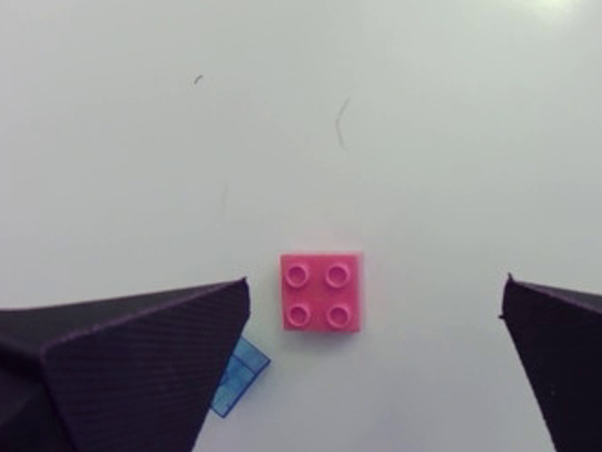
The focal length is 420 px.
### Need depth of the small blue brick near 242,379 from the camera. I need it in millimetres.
174 mm

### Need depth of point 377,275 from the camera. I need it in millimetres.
177 mm

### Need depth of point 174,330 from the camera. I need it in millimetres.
81 mm

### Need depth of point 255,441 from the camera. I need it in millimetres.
193 mm

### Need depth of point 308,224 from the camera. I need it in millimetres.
185 mm

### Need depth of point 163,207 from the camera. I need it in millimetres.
203 mm

